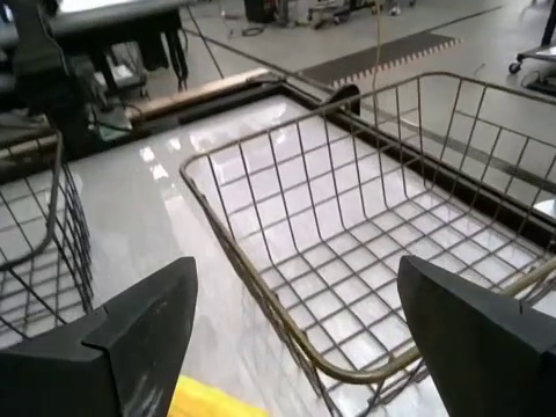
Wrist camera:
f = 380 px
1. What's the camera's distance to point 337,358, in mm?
Roughly 292 mm
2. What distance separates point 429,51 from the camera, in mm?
Roughly 3485 mm
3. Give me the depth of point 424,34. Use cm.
Roughly 391.9 cm
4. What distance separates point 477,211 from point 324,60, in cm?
Roughly 345.4 cm
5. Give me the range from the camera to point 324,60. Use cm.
Roughly 355.8 cm
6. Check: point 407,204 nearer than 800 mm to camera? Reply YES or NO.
YES
